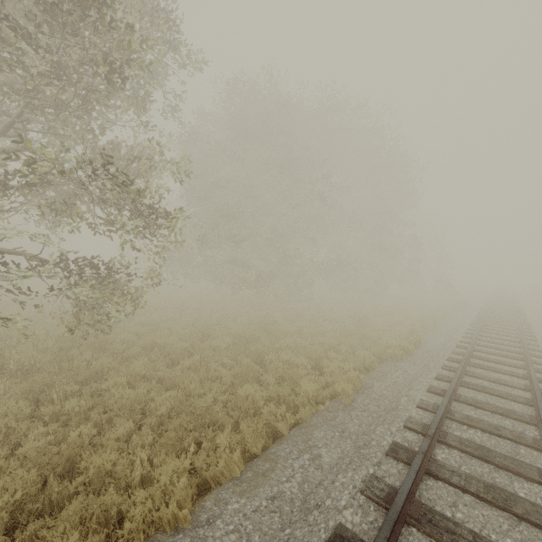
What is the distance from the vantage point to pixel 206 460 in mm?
4848

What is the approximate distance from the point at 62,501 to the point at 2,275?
5480mm

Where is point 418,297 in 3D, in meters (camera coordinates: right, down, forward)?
(15.75, 2.84, 28.89)

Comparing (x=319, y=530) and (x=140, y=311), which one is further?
(x=140, y=311)

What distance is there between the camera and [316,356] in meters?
9.22

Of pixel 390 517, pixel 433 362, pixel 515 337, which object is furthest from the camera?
pixel 515 337

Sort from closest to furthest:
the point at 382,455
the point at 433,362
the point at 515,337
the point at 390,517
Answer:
1. the point at 390,517
2. the point at 382,455
3. the point at 433,362
4. the point at 515,337

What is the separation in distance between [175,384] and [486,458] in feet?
21.5

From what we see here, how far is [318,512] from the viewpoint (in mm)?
3330

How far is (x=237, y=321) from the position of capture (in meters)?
14.1

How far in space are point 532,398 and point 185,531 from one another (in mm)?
7860

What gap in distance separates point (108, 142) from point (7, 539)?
9.53m

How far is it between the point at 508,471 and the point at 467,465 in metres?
0.55

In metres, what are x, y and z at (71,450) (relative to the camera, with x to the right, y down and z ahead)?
(-3.15, 2.85, 4.29)

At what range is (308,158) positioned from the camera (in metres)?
18.6

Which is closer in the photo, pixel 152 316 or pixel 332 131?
pixel 152 316

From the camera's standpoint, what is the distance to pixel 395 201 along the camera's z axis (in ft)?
93.3

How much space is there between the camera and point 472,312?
18688 mm

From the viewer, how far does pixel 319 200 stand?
17953 millimetres

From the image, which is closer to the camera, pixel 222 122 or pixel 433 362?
pixel 433 362

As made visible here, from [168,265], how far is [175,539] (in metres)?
17.0

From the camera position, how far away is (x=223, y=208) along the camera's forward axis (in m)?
16.5

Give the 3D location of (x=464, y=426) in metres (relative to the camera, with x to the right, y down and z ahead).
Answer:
(3.74, 3.01, 5.24)
